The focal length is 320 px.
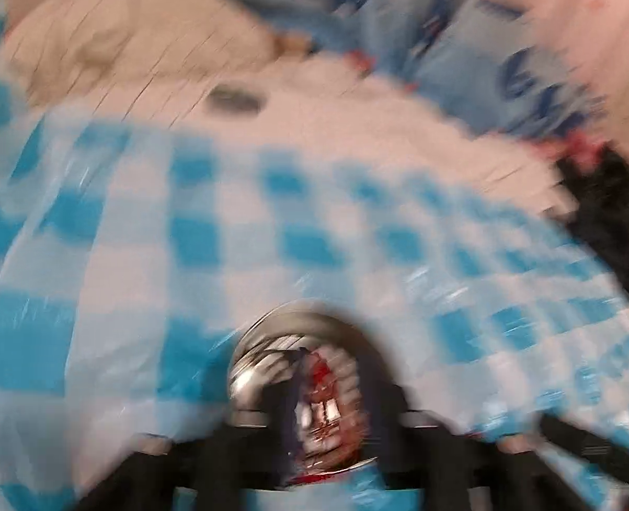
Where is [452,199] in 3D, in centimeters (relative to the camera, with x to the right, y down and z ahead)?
(22.0, -9.3, 48.0)

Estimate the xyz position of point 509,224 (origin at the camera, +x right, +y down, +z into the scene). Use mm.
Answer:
(348, -62, 502)

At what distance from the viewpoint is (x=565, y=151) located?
1.02 meters

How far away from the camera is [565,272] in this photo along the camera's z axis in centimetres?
49.6

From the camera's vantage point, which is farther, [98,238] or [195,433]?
[98,238]

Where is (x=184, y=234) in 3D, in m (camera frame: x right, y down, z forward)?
(-0.105, -0.018, 0.246)

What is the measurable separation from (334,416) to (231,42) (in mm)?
832

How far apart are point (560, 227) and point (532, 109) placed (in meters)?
0.56

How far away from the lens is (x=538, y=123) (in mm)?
1022

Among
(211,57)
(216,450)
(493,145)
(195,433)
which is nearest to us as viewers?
(216,450)

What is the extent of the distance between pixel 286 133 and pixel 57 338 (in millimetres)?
428

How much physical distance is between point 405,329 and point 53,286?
259 millimetres

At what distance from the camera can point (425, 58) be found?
0.81 m

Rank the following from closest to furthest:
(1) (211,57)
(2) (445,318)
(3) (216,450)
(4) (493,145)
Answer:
1. (3) (216,450)
2. (2) (445,318)
3. (1) (211,57)
4. (4) (493,145)

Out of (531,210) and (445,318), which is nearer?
(445,318)

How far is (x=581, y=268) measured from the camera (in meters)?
0.55

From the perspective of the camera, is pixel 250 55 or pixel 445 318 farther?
pixel 250 55

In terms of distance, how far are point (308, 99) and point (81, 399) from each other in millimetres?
639

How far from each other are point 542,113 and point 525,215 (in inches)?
31.78

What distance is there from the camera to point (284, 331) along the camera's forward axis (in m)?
0.19

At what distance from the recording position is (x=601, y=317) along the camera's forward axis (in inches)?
16.75

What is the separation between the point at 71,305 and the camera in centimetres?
14.3

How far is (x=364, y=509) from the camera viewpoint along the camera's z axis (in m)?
0.15
